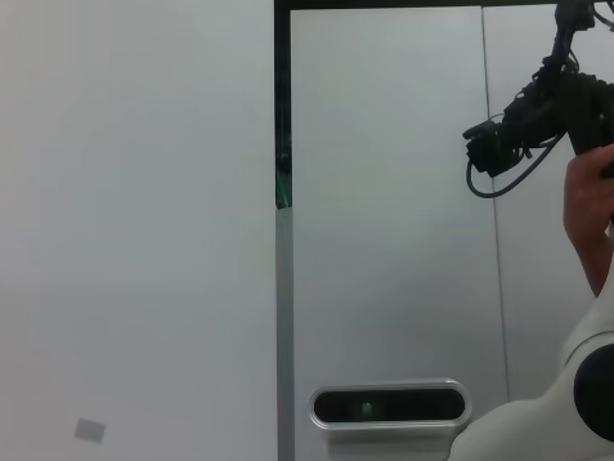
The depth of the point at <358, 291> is 130.7 centimetres.
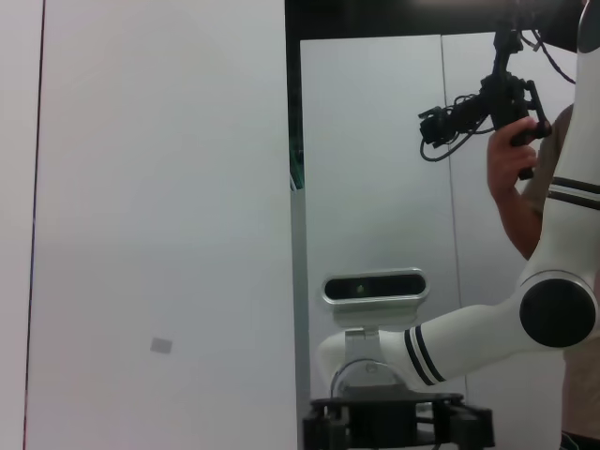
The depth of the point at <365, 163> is 134.6 centimetres.
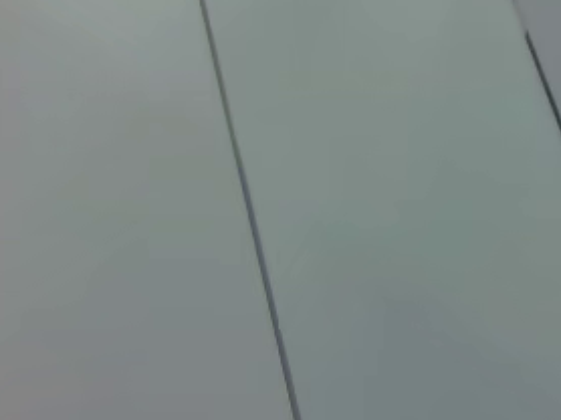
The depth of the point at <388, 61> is 85.9 centimetres.
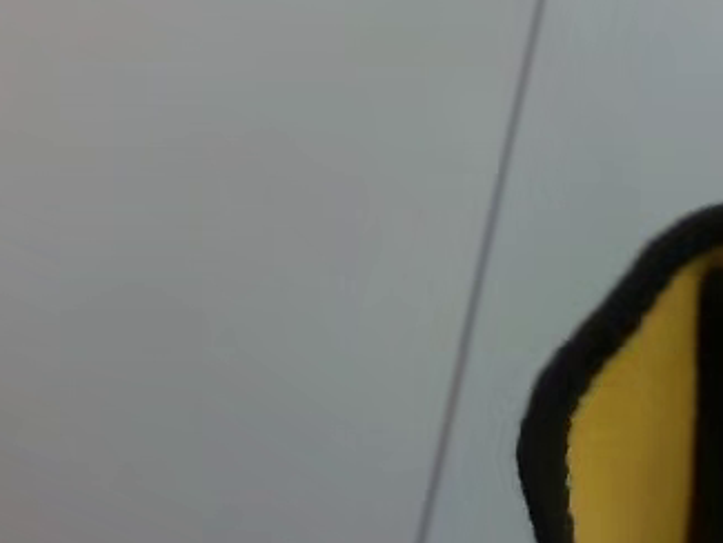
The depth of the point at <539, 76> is 68.0 centimetres.
